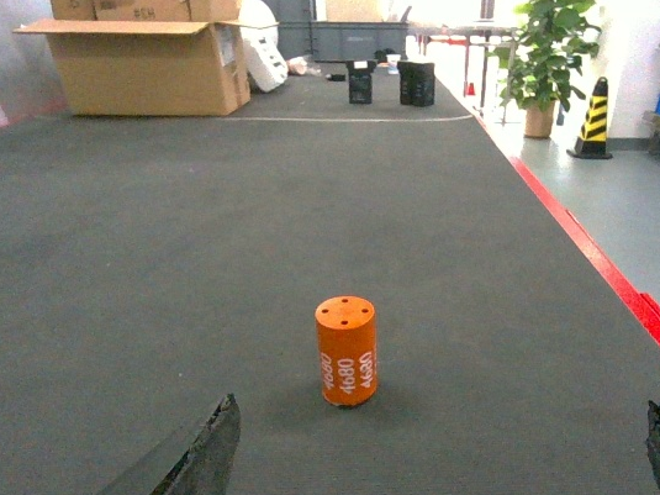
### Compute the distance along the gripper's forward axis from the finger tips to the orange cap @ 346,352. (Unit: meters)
Moving straight along its axis, the tool tip reaches the level of the orange cap @ 346,352 after 0.216 m.

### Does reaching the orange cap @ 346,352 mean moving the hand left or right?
From the hand's current position, the orange cap @ 346,352 is to the left.

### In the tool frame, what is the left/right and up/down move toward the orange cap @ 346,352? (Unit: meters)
To line the gripper up with the orange cap @ 346,352 in its own frame, it should move 0.052 m left and 0.157 m down.

